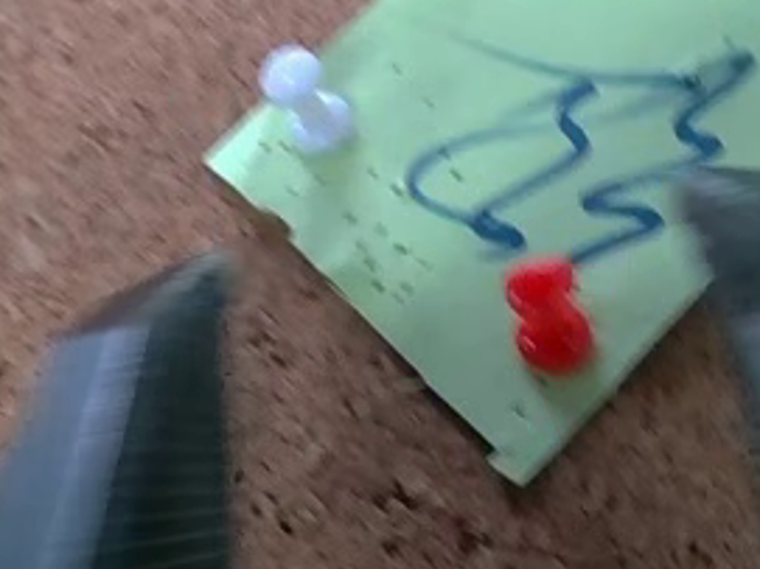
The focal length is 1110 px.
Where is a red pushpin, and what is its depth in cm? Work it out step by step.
Location: (556, 343)
Endpoints: (538, 258), (561, 371)
Span in pixels = √((561 - 538)² + (371 - 258)²) = 115 px
Real span ≈ 1.2 cm
Distance = focal length × real span / span in pixels = 1110 × 1.2 / 115 = 11.6 cm
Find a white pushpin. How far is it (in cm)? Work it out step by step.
Location: (287, 71)
Endpoints: (278, 52), (336, 148)
Span in pixels = √((336 - 278)² + (148 - 52)²) = 112 px
Real span ≈ 1.3 cm
Distance = focal length × real span / span in pixels = 1110 × 1.3 / 112 = 12.9 cm
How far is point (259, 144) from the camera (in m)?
0.13
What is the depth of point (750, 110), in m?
0.12
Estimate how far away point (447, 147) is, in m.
0.13
